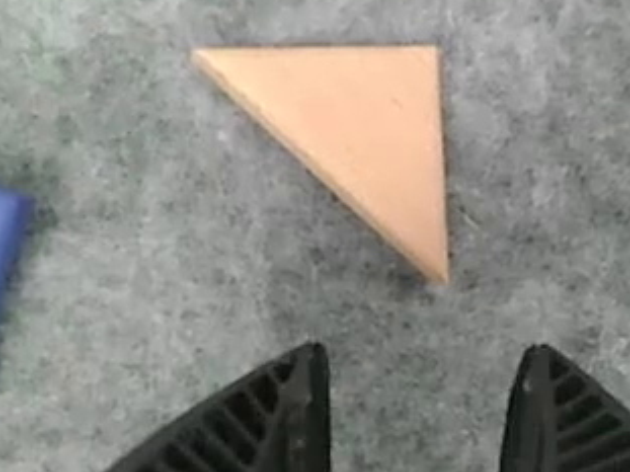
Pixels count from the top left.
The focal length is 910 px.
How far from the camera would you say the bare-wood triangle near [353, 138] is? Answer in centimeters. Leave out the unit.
13.1
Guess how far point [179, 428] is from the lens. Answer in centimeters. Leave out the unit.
10.5
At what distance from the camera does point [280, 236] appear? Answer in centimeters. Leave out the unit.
13.8
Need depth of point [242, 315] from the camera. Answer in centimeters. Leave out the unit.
13.7
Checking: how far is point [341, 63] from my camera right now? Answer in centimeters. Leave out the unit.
13.0
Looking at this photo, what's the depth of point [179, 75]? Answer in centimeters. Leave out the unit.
13.7
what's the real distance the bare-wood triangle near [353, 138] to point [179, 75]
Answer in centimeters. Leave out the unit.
2.8
